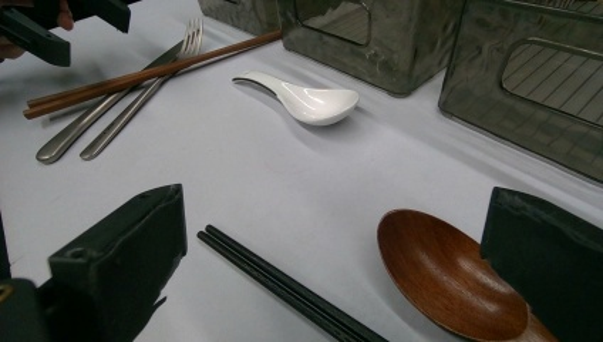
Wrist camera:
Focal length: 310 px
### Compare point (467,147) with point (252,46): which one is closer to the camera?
point (467,147)

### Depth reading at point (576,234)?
6.2 centimetres

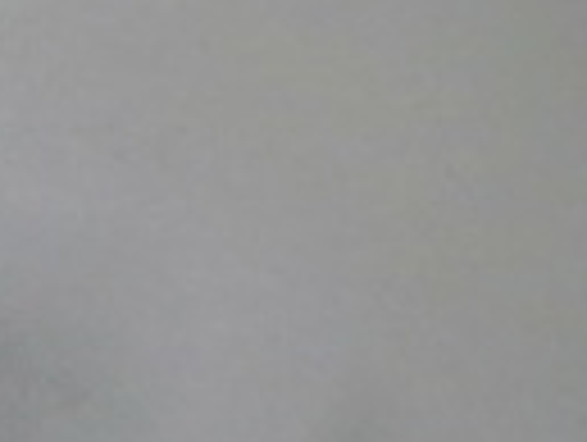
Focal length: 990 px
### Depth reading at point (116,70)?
21.0 centimetres

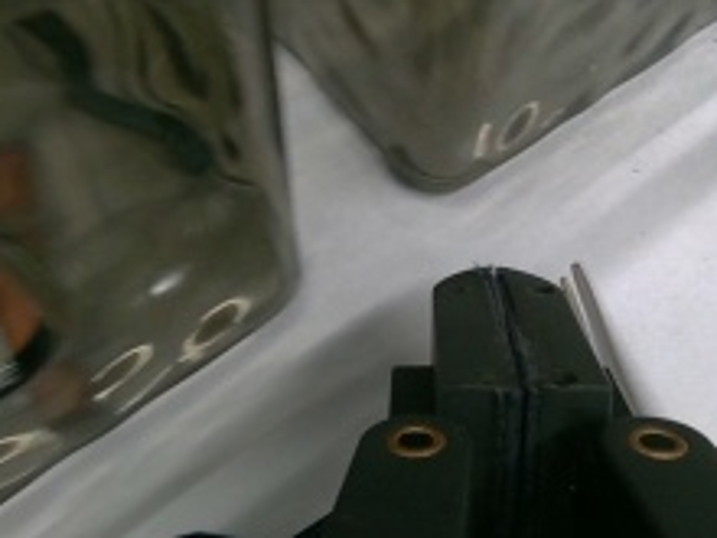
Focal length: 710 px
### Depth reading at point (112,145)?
6.7 centimetres

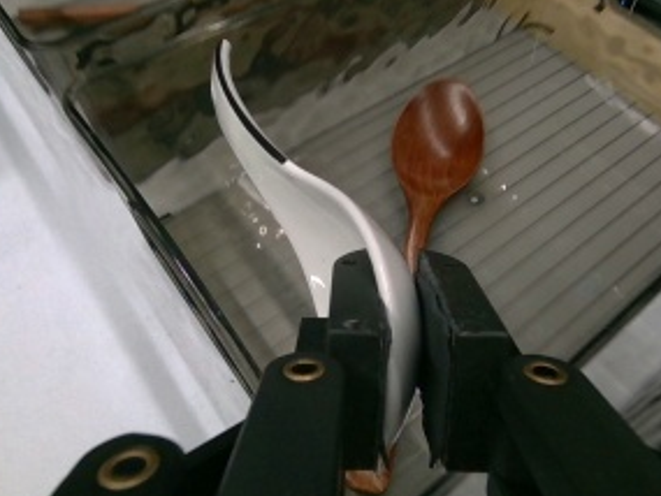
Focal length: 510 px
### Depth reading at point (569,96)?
26.4 centimetres

